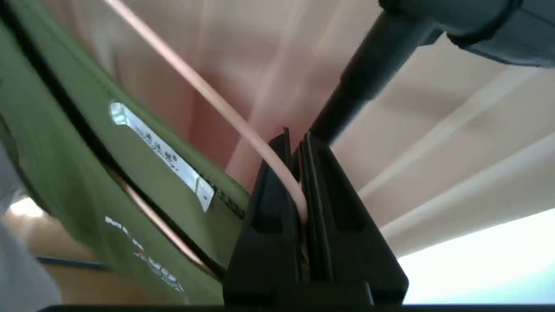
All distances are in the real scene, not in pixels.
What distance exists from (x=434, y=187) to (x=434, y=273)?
0.382m

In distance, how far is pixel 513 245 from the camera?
29.12 inches

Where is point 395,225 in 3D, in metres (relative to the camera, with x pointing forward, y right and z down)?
(0.965, 0.412, 0.235)

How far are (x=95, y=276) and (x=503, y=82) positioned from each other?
1.120m

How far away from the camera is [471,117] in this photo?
0.522 metres

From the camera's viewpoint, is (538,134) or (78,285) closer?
(538,134)

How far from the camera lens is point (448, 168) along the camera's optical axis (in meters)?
0.669

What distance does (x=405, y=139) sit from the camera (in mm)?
580

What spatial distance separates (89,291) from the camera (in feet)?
2.753

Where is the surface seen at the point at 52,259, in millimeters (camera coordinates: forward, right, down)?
(848, -677, 311)

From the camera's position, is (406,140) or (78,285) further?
(78,285)

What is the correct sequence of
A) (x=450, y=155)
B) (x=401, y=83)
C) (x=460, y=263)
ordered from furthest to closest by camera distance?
(x=460, y=263), (x=450, y=155), (x=401, y=83)

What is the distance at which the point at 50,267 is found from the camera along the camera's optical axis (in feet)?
2.757

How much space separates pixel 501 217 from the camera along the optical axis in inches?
30.33

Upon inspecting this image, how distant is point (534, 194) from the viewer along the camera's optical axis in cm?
67.9

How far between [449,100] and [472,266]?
618 mm

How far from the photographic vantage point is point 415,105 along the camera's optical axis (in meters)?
0.485

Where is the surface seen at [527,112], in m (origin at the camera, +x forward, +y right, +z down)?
(0.512, 0.463, -0.083)

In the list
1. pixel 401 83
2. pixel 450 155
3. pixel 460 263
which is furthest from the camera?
pixel 460 263

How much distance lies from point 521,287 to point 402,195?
0.368 meters

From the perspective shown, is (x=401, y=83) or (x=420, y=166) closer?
(x=401, y=83)

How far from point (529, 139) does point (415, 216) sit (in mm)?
397

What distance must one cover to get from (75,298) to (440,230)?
1139 millimetres
